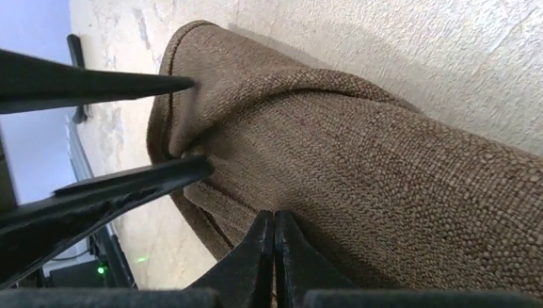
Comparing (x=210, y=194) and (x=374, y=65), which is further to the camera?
(x=210, y=194)

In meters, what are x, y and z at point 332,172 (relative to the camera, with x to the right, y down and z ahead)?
(0.016, 0.005, 0.109)

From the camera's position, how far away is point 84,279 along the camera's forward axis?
0.434 m

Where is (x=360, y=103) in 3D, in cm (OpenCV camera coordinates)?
(2.3, -1.3, 10.5)

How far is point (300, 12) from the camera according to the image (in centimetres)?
13.8

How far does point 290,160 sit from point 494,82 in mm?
58

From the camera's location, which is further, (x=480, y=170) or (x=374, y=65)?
(x=374, y=65)

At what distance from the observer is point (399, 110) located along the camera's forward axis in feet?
0.320

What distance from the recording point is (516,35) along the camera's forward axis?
3.20 inches

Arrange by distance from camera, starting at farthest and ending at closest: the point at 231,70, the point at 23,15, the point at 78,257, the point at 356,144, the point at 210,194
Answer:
the point at 23,15, the point at 78,257, the point at 210,194, the point at 231,70, the point at 356,144

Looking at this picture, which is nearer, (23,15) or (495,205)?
(495,205)

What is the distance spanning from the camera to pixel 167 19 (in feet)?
0.785

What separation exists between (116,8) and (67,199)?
24.9 centimetres

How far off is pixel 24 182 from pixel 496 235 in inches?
29.14

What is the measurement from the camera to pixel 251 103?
0.442 ft

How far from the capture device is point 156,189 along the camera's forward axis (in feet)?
0.481

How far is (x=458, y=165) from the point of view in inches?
3.25

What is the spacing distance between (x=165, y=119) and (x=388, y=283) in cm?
12.4

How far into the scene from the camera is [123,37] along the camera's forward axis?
32.5 cm

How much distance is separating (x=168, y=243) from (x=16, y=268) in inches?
7.28

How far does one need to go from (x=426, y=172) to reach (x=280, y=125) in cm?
5.0

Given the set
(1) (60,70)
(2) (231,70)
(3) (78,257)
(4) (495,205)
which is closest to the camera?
(4) (495,205)

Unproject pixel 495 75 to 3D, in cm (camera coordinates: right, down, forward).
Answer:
(4.7, -1.6, 8.6)
